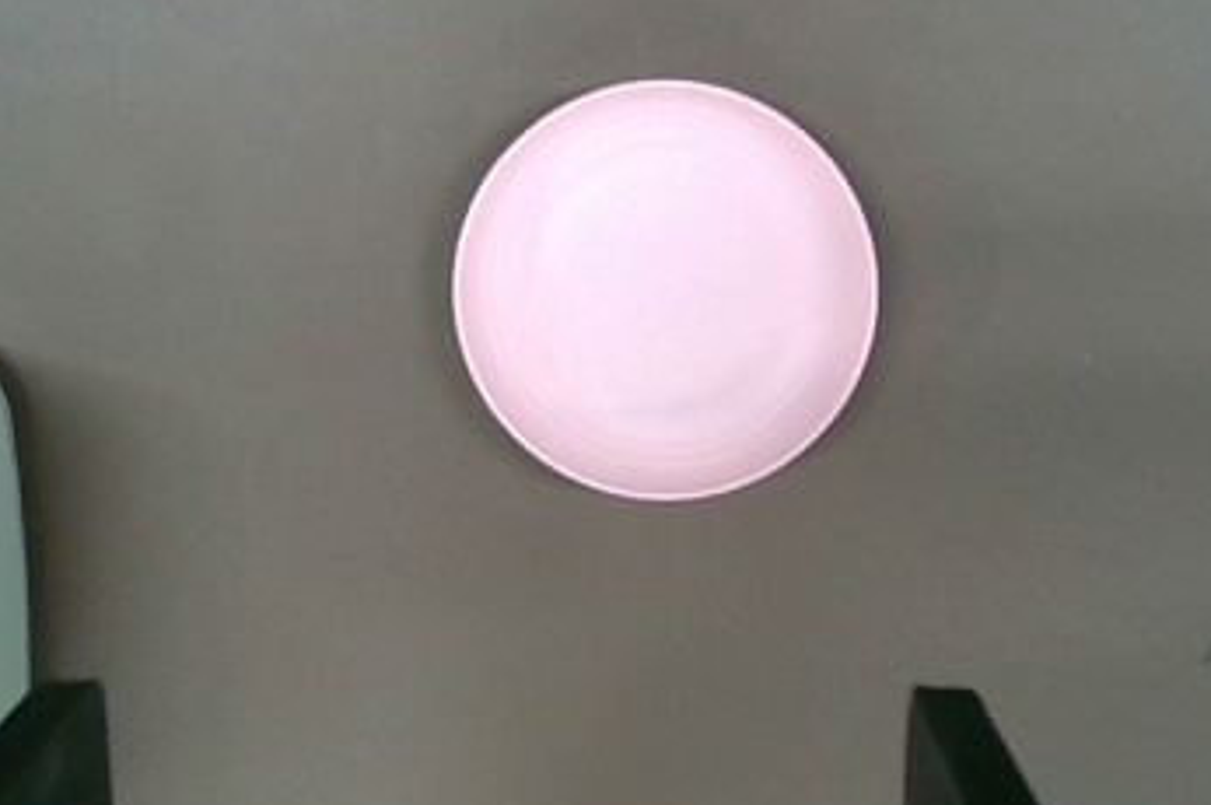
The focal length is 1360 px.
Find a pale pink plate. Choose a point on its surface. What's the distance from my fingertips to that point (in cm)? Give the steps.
Where the fingertips would meet: pixel (506, 769), depth: about 16.4 cm
Pale pink plate: pixel (663, 250), depth: about 65.4 cm
Ahead = object depth - fingertip depth = 65.4 - 16.4 = 49.0 cm
Right of the fingertips: about 4.5 cm
Down from the fingertips: about -6.5 cm
Straight-line distance = sqrt(ahead^2 + right^2 + down^2) = sqrt(49.0^2 + 4.5^2 + (-6.5)^2) = 49.6 cm
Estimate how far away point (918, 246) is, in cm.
66.2
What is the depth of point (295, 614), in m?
0.681
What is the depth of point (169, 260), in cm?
65.6
